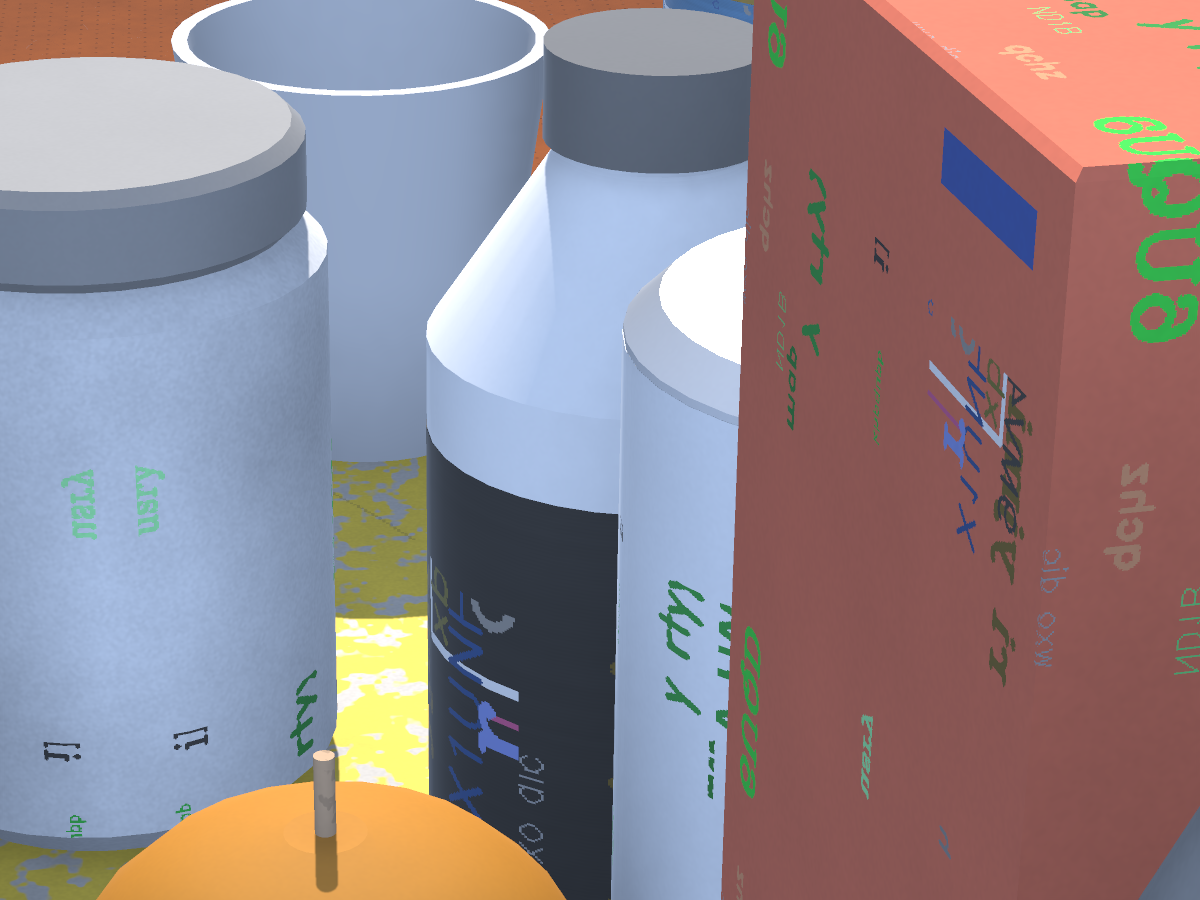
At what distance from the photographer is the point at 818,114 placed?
265mm

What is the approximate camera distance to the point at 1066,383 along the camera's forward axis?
219 mm

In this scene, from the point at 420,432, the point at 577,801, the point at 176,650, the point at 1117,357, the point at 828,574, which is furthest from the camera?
the point at 420,432

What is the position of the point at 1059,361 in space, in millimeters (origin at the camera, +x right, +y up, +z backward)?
(32, 6, -218)

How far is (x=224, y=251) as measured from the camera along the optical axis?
1.472 feet

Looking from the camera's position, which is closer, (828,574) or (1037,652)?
(1037,652)

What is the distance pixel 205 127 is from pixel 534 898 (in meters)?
0.144

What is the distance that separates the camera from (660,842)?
372 millimetres

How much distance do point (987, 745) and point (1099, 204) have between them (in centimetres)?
4.7

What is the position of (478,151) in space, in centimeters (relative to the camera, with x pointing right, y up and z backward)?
(-2.2, 5.5, -58.6)

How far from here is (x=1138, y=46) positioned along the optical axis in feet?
0.783

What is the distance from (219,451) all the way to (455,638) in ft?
0.164

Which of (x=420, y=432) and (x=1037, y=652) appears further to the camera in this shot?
(x=420, y=432)

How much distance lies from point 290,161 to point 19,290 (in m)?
0.044

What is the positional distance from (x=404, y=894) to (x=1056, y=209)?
167 mm

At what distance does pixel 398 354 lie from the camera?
601mm

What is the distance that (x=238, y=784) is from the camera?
48.0cm

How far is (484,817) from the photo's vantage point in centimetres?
43.7

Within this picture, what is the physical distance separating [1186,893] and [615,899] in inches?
7.76

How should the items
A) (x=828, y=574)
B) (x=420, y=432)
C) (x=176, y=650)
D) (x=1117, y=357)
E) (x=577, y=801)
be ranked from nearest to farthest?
(x=1117, y=357) < (x=828, y=574) < (x=577, y=801) < (x=176, y=650) < (x=420, y=432)

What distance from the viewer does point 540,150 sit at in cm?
286.4

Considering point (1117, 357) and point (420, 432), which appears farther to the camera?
point (420, 432)

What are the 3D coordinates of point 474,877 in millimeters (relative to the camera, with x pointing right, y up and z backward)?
(-14, -49, -366)
